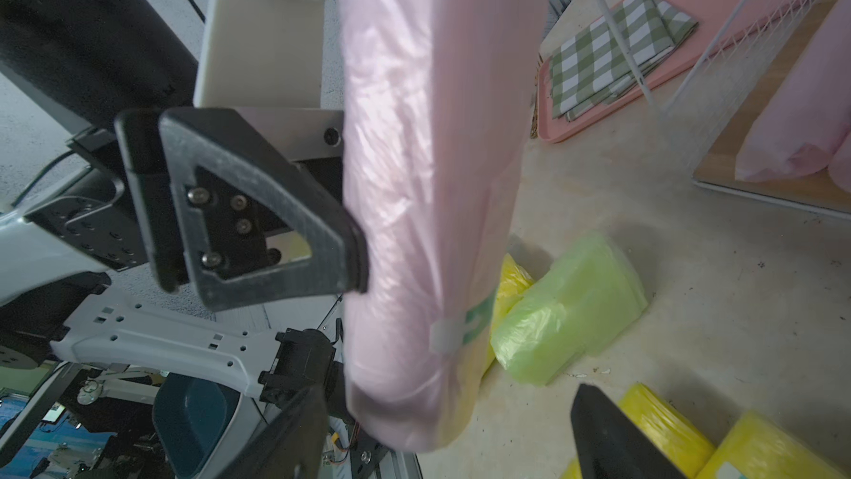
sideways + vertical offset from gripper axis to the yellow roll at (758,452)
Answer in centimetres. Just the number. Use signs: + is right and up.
(14.2, -7.2)
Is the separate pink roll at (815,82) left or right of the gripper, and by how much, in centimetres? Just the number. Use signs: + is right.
22.8
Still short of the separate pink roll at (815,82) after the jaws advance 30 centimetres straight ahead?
no
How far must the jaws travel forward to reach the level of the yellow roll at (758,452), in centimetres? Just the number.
2.5
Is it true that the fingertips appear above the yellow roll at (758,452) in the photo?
yes
